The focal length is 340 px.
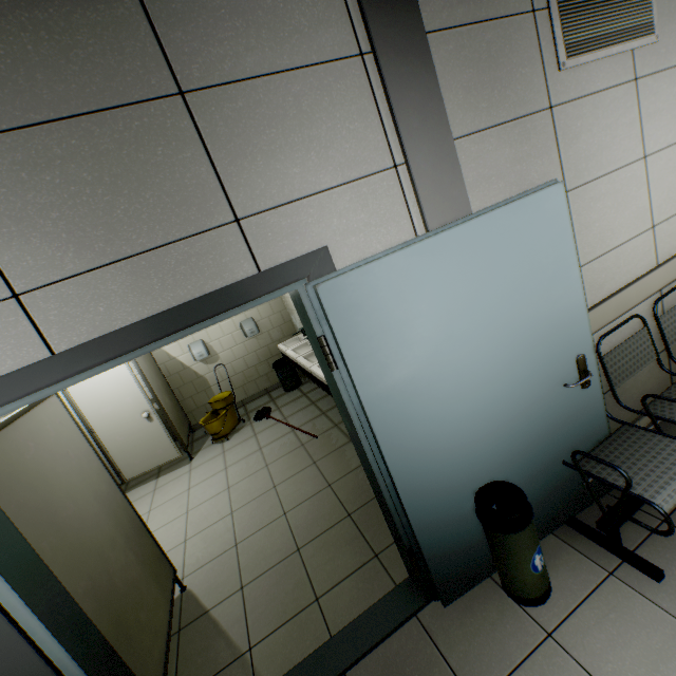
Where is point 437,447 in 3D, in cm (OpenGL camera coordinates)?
(53, -58, -179)

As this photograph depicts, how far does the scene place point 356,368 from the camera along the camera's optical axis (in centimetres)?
158

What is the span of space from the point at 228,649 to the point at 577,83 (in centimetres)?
421

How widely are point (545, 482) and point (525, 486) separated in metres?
0.15

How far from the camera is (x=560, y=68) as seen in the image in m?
1.93

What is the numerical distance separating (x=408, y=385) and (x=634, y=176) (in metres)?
2.23

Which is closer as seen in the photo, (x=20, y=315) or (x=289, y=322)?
(x=20, y=315)

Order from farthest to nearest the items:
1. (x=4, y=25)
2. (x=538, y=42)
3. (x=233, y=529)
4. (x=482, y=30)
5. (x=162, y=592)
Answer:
(x=233, y=529), (x=162, y=592), (x=538, y=42), (x=482, y=30), (x=4, y=25)

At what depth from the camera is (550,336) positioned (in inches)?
74.9

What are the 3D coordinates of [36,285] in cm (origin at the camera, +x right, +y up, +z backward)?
(-106, 18, -119)

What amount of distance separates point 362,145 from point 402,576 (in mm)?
2628

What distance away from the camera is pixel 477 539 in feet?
6.50

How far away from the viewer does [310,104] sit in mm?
1462

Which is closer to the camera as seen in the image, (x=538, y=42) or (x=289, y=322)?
(x=538, y=42)

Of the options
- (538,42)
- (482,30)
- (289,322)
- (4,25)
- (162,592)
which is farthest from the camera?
(289,322)

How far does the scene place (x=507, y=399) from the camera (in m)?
1.88

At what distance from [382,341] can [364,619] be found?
180cm

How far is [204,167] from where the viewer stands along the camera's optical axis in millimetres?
1342

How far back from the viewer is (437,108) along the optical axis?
5.44 feet

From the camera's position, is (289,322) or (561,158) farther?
(289,322)

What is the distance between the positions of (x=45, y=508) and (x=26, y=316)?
1.22 metres

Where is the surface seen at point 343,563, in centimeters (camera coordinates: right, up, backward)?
(4, -170, -254)

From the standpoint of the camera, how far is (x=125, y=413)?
15.3 feet
